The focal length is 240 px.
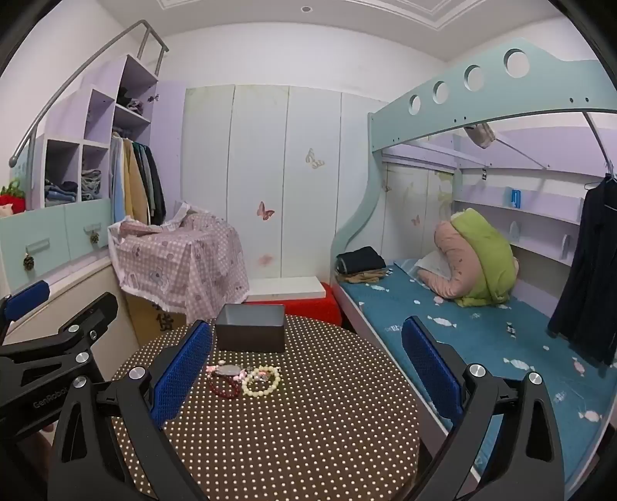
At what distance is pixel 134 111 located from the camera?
105.5cm

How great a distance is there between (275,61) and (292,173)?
963 mm

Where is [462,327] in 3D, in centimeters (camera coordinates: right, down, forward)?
(81.7, 36.4, 99.5)

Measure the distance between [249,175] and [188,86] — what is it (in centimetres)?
92.3

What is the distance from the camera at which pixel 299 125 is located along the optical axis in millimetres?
1551

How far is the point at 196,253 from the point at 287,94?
4.399 ft

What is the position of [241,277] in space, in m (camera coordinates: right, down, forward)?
(-0.410, 0.134, 1.517)

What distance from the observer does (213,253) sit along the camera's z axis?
1.138m

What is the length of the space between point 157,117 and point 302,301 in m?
1.686

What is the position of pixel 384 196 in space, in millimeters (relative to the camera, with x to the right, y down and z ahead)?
(631, -476, 1769)

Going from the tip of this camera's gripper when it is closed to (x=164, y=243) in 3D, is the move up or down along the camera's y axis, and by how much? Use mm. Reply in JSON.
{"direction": "up", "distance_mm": 93}

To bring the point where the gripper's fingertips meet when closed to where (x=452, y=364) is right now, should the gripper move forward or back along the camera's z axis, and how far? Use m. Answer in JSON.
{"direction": "back", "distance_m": 0.057}

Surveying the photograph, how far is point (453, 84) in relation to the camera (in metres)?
0.672

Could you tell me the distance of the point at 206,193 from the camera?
5.159 ft

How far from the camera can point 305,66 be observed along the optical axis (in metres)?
1.428

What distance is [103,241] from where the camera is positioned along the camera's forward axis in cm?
87.5

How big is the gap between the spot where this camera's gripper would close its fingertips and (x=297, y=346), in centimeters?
40.2

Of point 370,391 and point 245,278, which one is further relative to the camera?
point 245,278

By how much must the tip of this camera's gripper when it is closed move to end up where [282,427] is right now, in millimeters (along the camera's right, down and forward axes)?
(-33, 217, 157)

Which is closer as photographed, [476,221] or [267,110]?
[476,221]

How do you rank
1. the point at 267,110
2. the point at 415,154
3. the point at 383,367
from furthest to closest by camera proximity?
the point at 415,154 → the point at 267,110 → the point at 383,367

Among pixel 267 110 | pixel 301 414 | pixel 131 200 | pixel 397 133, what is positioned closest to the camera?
pixel 301 414

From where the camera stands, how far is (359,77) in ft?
4.947

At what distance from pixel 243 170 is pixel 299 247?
699mm

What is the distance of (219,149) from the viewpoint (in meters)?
1.507

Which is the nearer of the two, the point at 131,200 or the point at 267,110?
the point at 131,200

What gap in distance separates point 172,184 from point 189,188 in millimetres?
132
